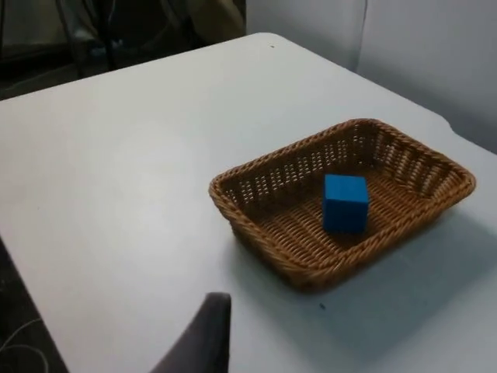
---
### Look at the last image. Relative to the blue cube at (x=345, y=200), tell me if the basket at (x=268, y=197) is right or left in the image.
left

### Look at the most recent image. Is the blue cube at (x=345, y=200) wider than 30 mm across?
yes

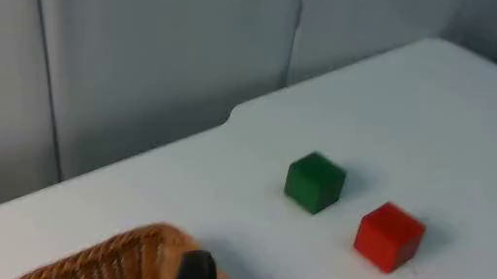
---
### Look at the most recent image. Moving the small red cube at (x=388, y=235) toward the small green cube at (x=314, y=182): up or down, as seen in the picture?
up

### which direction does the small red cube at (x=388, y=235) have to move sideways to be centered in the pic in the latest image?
left

